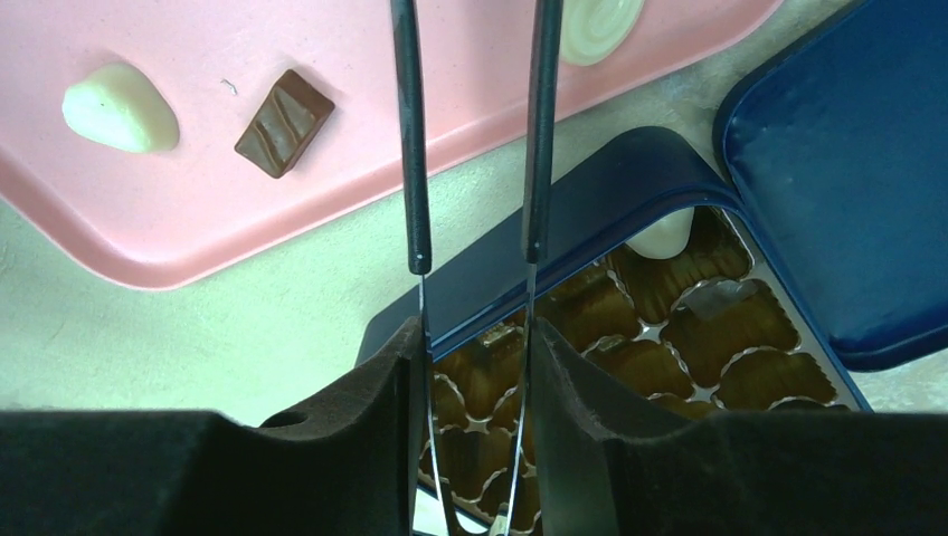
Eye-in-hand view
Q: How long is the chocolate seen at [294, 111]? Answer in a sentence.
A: Lengthwise, the chocolate seen at [294, 111] comes in at around 4 centimeters.
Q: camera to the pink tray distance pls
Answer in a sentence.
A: The camera sees the pink tray at a depth of 21 centimeters.
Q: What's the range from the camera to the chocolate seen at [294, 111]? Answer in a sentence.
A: The camera is separated from the chocolate seen at [294, 111] by 17 centimeters.
